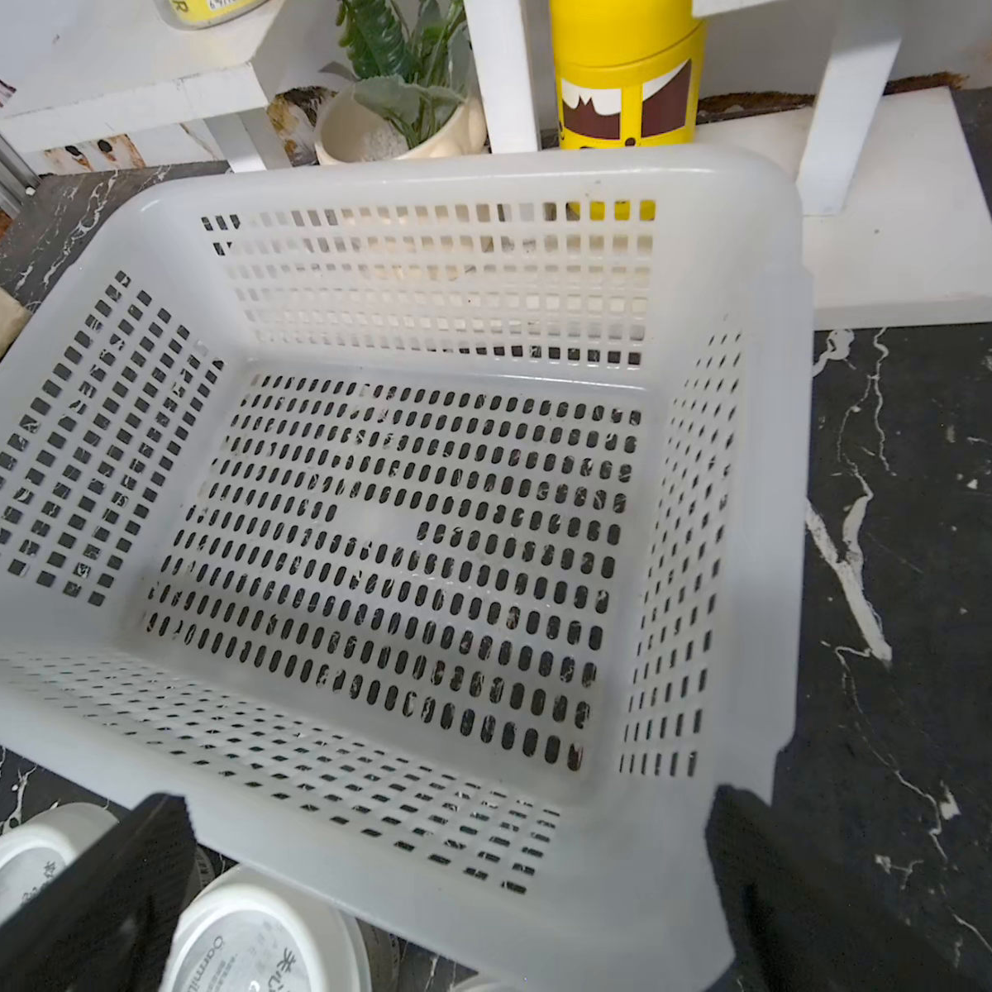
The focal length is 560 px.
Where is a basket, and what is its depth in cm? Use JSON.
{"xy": [345, 546], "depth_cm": 30.2}
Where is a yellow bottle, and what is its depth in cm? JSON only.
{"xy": [626, 46], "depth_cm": 25.1}
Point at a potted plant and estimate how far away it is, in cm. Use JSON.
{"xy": [405, 112], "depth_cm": 29.7}
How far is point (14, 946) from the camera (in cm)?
6.1
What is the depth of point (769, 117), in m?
0.340
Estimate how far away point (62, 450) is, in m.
0.299
